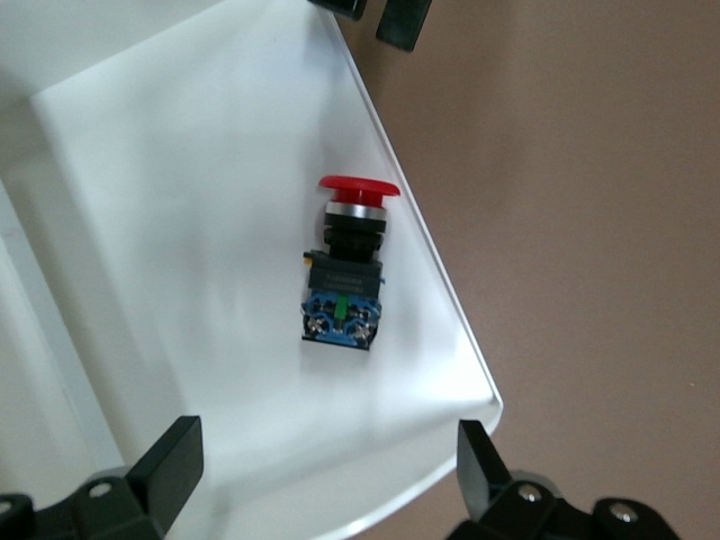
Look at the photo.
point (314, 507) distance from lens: 24.8 cm.
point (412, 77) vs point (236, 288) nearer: Point (236, 288).
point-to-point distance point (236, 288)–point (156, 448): 15.7 cm.
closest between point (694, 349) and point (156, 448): Point (156, 448).
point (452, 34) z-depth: 35.6 cm.
